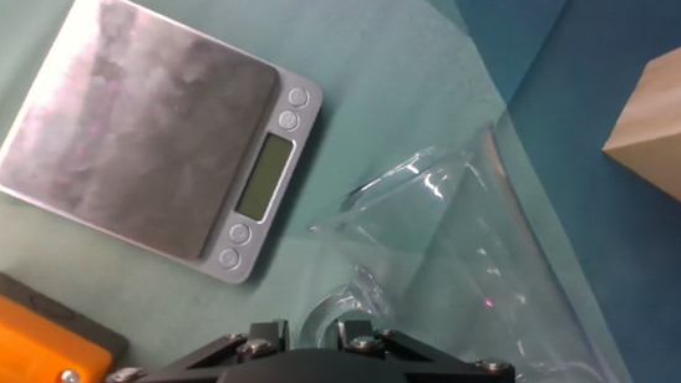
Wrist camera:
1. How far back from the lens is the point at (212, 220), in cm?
26.1 cm
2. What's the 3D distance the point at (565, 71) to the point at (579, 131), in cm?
3.3 cm
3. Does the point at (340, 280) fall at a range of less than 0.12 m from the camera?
No
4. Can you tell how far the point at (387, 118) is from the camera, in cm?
29.0 cm
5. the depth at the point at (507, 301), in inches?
10.9 in
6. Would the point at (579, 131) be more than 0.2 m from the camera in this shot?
Yes
